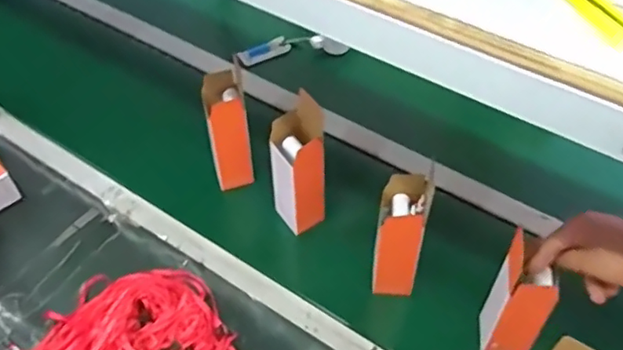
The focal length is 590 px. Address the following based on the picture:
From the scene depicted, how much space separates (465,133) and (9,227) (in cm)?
88.4

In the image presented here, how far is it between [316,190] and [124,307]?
12.66 inches

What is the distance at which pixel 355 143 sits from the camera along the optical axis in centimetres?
106.4

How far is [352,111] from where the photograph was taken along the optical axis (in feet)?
4.226

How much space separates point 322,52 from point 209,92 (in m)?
0.401

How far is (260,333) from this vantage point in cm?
83.6

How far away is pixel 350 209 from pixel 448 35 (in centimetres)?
59.3

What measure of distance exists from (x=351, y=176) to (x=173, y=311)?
0.353 meters

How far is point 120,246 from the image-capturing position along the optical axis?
0.942 m

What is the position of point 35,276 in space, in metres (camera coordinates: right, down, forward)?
(-0.425, 0.157, 0.910)

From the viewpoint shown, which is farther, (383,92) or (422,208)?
(383,92)

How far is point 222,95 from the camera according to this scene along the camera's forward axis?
90.5 centimetres

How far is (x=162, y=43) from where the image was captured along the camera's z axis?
4.556ft

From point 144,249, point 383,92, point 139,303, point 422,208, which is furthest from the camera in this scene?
point 383,92

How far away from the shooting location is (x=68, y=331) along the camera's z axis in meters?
0.816

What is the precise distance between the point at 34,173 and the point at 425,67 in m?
0.816

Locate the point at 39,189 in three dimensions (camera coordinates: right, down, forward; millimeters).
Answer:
(-466, 25, 1013)

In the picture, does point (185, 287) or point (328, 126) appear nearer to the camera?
point (185, 287)

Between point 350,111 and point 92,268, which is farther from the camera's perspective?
point 350,111

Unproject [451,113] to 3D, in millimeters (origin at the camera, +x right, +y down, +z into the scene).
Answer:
(295, -130, 1243)

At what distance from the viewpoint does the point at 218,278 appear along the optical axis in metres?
0.903

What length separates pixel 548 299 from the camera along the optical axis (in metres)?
0.736

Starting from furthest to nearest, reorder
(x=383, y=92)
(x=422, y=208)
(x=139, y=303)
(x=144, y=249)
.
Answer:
(x=383, y=92) > (x=144, y=249) > (x=139, y=303) > (x=422, y=208)
